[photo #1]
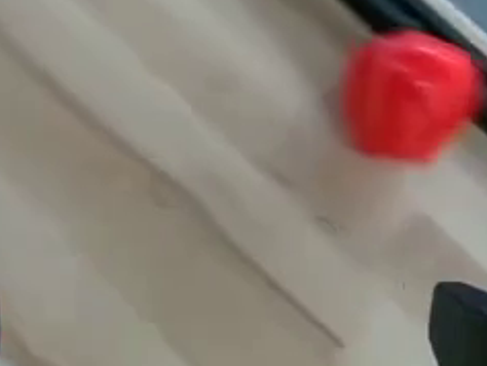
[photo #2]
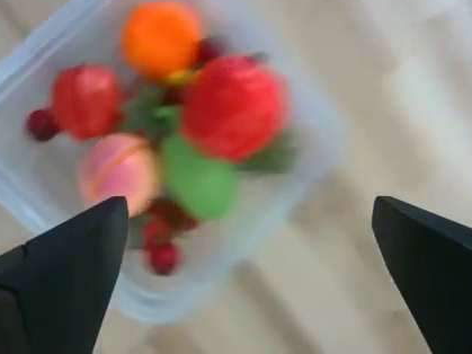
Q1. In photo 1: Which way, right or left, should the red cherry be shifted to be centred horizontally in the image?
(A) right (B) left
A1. B

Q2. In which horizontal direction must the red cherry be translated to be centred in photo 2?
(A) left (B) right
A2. B

